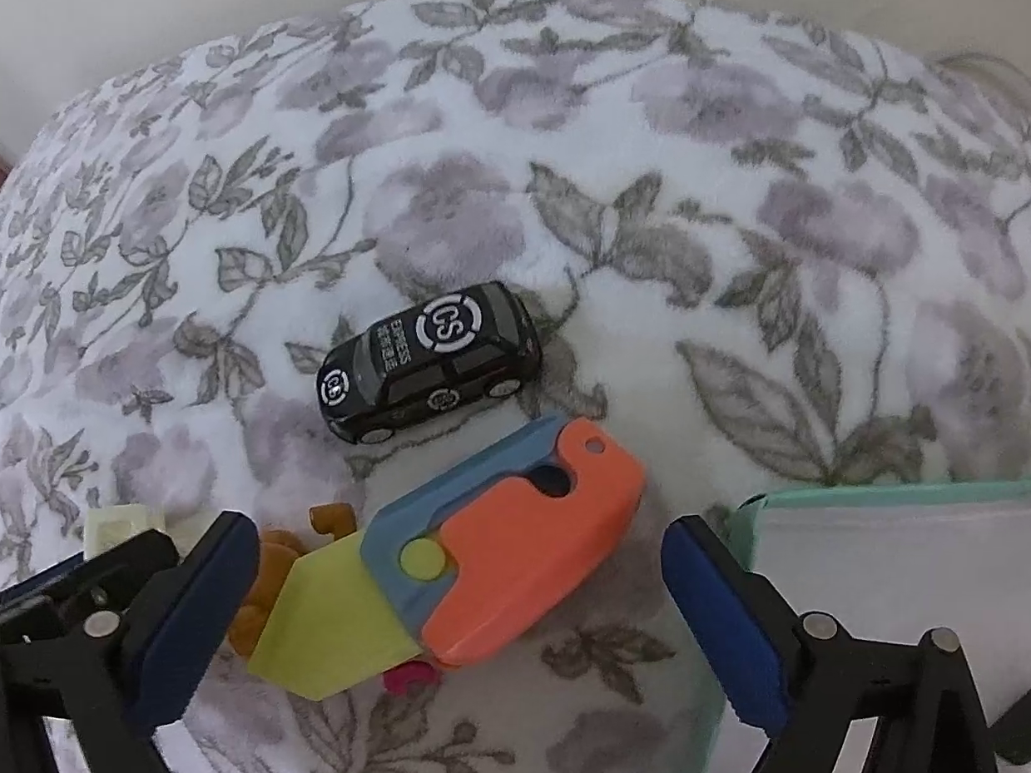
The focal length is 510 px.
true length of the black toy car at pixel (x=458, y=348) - 7.1 cm.
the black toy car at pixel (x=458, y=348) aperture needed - 3.3 cm.
